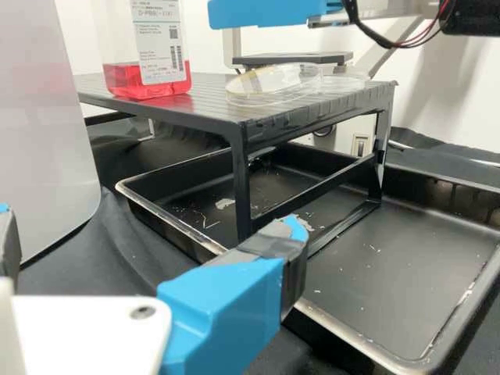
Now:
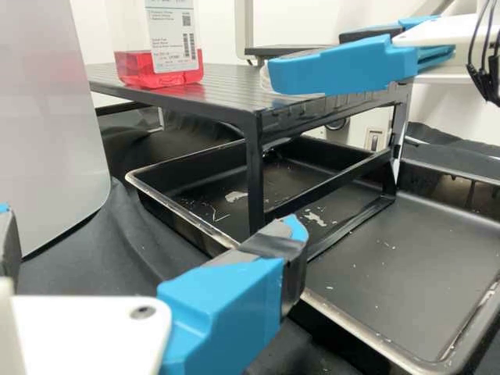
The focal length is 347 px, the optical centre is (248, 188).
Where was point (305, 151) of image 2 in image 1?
[293, 157]
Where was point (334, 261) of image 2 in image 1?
[322, 265]
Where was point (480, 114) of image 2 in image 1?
[461, 120]
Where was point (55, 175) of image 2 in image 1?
[45, 186]
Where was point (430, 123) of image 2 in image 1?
[414, 128]
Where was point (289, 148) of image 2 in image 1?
[277, 155]
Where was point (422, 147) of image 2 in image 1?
[406, 151]
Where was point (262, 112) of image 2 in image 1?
[246, 123]
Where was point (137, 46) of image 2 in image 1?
[125, 58]
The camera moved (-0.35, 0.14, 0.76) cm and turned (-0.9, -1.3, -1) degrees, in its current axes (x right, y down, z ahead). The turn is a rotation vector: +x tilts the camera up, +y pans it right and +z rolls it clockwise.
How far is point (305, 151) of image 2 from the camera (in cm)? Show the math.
Match in image 1: (293, 157)
Lens distortion: small
Without the rotation = (293, 157) rotated by (0.9, 1.3, 1) degrees = (302, 152)
Shift in x = 302 - 305 = -3 px, too small to triangulate
Estimated depth ≈ 54.0 cm
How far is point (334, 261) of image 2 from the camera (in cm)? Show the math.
Match in image 1: (322, 265)
Lens distortion: small
Without the rotation = (322, 265) rotated by (0.9, 1.3, 1) degrees = (329, 261)
Shift in x = 329 - 334 = -5 px, too small to triangulate
Estimated depth ≈ 31.9 cm
